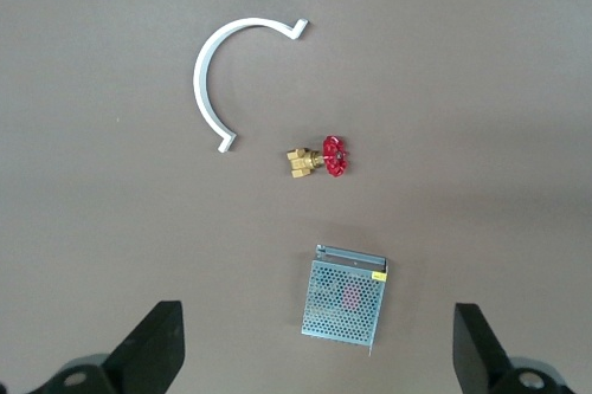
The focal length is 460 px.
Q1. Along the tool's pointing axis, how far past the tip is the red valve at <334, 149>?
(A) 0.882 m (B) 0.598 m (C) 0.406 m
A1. (C)

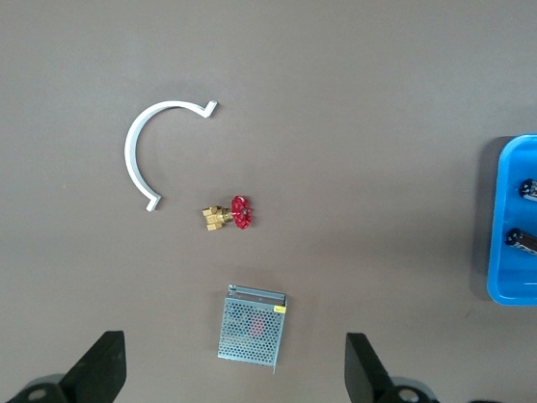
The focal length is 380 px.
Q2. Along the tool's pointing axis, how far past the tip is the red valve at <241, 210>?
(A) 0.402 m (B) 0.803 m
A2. (A)

